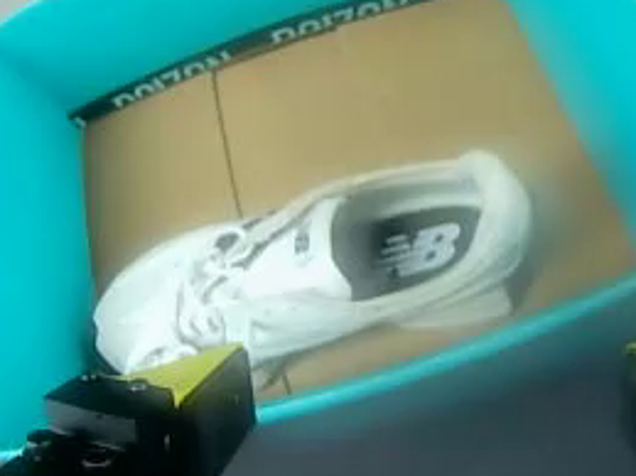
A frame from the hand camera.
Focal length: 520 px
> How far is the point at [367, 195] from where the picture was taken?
0.268 meters
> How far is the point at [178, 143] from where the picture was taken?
0.413 meters
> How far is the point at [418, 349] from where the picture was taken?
0.327 meters
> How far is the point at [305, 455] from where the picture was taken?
0.334 meters
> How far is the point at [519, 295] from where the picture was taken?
0.320 meters
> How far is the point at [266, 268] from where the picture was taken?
0.262 meters
